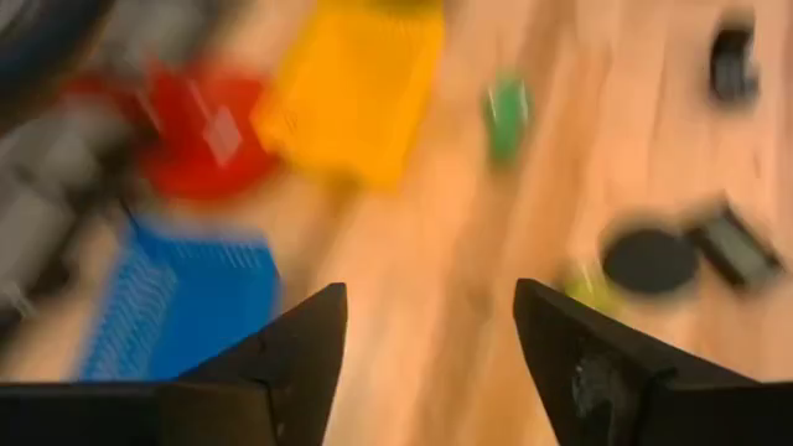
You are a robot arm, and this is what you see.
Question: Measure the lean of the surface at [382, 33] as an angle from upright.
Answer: 18°

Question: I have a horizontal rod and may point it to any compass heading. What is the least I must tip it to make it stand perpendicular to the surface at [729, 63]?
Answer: 78°

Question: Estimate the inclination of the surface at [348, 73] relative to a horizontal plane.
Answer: 2°

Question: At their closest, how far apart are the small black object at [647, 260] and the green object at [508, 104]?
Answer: 0.099 m

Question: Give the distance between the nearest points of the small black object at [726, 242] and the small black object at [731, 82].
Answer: 0.098 m

